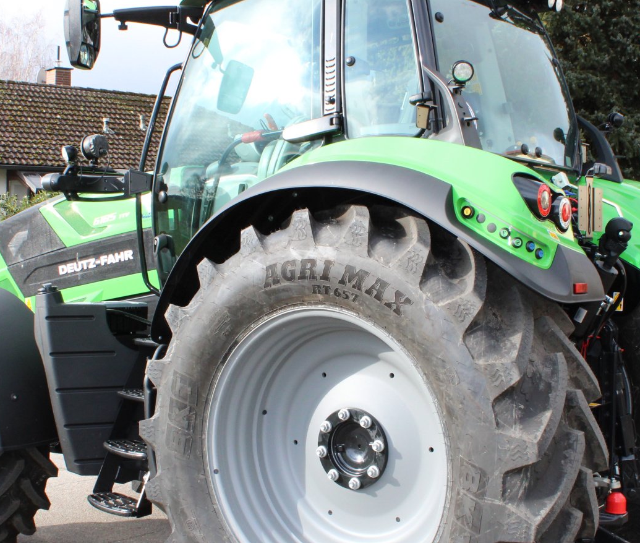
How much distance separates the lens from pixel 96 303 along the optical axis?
4.06 m

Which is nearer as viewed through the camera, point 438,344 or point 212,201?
point 438,344

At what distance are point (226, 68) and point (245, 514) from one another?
189cm

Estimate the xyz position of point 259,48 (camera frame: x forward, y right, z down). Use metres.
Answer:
(3.65, -0.25, -0.92)

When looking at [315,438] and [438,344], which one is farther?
[315,438]

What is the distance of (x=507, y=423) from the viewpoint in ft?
7.70

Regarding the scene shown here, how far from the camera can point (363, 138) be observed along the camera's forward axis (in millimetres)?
3097

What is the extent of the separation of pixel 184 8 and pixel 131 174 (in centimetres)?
78

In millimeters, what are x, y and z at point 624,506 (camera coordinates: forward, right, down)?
(3147, 1086, 839)

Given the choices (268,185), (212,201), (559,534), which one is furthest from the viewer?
(212,201)

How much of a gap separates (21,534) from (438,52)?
304cm

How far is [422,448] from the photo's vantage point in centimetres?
273

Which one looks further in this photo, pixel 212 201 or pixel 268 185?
pixel 212 201

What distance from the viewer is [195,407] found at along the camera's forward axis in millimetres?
2965

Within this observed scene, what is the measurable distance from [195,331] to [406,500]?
0.88 metres

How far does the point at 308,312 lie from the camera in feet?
9.08

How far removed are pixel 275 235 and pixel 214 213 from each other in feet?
3.07

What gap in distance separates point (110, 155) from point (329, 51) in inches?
858

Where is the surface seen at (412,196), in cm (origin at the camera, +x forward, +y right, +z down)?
(255, 27, -22)

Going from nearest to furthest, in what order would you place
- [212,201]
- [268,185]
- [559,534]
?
1. [559,534]
2. [268,185]
3. [212,201]

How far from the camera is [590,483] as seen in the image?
2.46 metres

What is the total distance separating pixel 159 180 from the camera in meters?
3.95

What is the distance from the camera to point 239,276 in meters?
2.84
